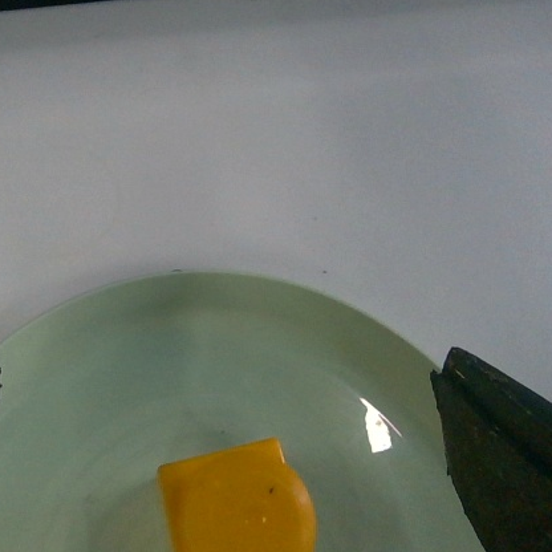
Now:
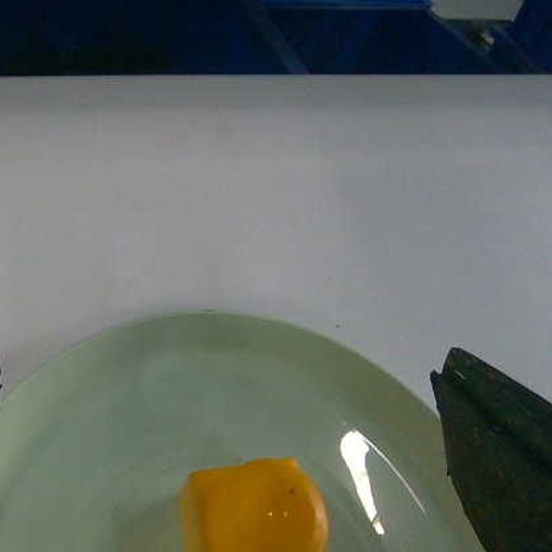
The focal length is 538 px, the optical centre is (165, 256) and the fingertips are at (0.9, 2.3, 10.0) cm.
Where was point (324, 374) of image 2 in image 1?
[313, 330]
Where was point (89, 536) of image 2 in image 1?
[61, 531]
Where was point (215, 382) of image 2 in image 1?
[192, 349]
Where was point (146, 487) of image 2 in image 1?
[121, 473]
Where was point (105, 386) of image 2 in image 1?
[68, 363]
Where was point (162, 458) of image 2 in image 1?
[137, 439]
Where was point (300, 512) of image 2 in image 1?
[281, 514]
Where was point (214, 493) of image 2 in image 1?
[186, 491]
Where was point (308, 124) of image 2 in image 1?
[281, 42]
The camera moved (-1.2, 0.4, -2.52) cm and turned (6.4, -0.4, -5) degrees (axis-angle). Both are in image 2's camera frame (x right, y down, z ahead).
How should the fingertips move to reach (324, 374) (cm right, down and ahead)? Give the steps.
Same point in image 1: (313, 330)
Lens distortion: small
Corrected for the turn = (313, 330) rotated by (-6.4, 0.4, 5) degrees = (311, 406)
Disparity in y = 406 − 374 = 32 px
Pixels from centre = 406 − 256 = 150 px
Depth = (focal length × move down − pixels from centre × move ahead) / disparity = (538 × 0.4 − 150 × (-2.52)) / 32 = (215.2 − (-378)) / 32 = 593.2 / 32 = 18.5 cm
Right of the camera = (x − centre x) × depth / focal length = (324 − 165) × 18.5 / 538 = 5.5 cm
Down from the camera = (y − centre y) × depth / focal length = (374 − 256) × 18.5 / 538 = 4.1 cm
Offset = (right, down, depth) − fingertips = (5.5, 4.1, 18.5) − (0.9, 2.3, 10.0) = (4.6, 1.8, 8.5) cm
If I closed now, would that point be between the fingertips? no
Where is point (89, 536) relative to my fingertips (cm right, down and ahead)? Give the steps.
Same point in image 1: (61, 531)
Lens distortion: small
Corrected for the turn = (61, 531) rotated by (-6.4, 0.4, 5) degrees = (30, 600)
Disparity in y = 600 − 536 = 64 px
Pixels from centre = 600 − 256 = 344 px
Depth = (focal length × move down − pixels from centre × move ahead) / disparity = (538 × 0.4 − 344 × (-2.52)) / 64 = (215.2 − (-866.88)) / 64 = 1082.08 / 64 = 16.9 cm
Right of the camera = (x − centre x) × depth / focal length = (89 − 165) × 16.9 / 538 = -2.4 cm
Down from the camera = (y − centre y) × depth / focal length = (536 − 256) × 16.9 / 538 = 8.8 cm
Offset = (right, down, depth) − fingertips = (-2.4, 8.8, 16.9) − (0.9, 2.3, 10.0) = (-3.3, 6.5, 6.9) cm
If I closed now, would that point be between the fingertips? no
